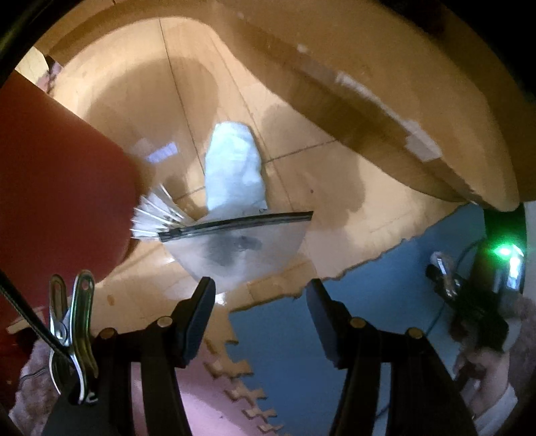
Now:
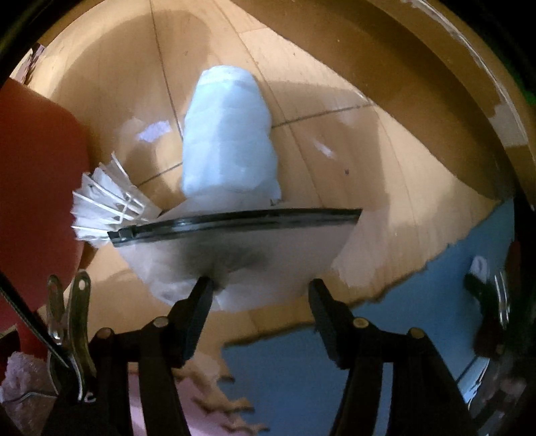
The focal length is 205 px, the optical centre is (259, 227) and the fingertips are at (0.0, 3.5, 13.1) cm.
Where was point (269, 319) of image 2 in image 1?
[262, 291]
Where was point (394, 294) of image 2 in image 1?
[352, 275]
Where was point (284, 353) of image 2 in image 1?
[273, 318]
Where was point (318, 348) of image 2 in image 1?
[297, 313]
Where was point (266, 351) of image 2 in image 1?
[260, 315]
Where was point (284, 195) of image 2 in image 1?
[269, 206]
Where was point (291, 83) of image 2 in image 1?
[275, 129]
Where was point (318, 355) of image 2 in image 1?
[298, 318]
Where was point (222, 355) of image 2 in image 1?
[229, 319]
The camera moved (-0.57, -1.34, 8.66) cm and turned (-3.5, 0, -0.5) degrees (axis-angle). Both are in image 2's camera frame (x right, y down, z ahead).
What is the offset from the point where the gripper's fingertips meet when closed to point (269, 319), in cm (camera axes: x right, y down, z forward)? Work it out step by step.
Same point in image 1: (262, 291)
Lens distortion: too large to triangulate
Estimated depth ≈ 15.5 cm
Right of the camera ≈ 0.9 cm
Down from the camera ≈ 7.5 cm
Offset = (right, down, depth) - fingertips = (0.9, 7.5, 15.5) - (0.0, 3.5, 13.1) = (0.9, 4.0, 2.4) cm
Between the fingers? no
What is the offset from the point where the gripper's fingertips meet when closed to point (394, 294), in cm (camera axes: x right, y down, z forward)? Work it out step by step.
Same point in image 1: (352, 275)
Lens distortion: too large to triangulate
Estimated depth ≈ 14.6 cm
Right of the camera ≈ 12.1 cm
Down from the camera ≈ 6.0 cm
Offset = (right, down, depth) - fingertips = (12.1, 6.0, 14.6) - (0.0, 3.5, 13.1) = (12.1, 2.5, 1.5) cm
Between the fingers? no
